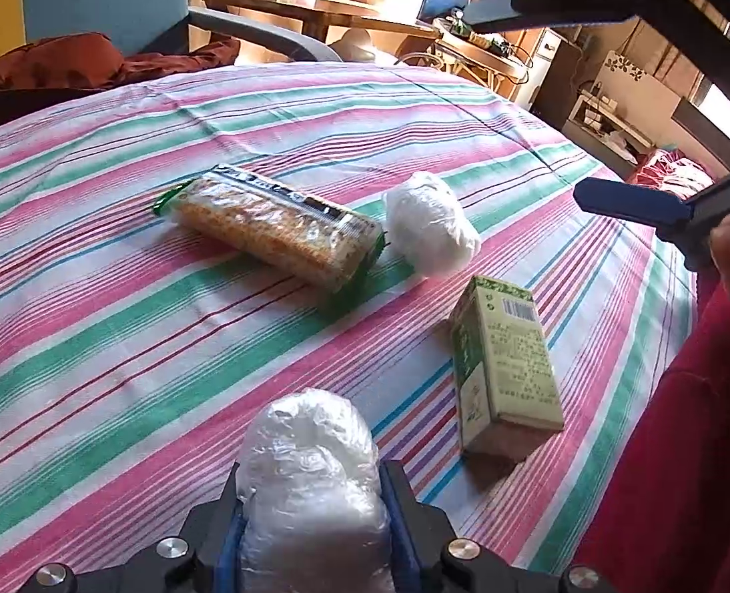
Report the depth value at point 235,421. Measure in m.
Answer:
Close to 0.128 m.
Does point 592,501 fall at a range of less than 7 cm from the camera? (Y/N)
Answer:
N
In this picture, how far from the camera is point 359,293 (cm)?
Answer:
Estimated at 18.9 cm.
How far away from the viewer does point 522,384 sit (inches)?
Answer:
I'd estimate 5.3 in.
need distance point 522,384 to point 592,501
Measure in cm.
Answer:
That's roughly 7.1 cm.
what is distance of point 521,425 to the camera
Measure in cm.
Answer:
12.4 cm or so.
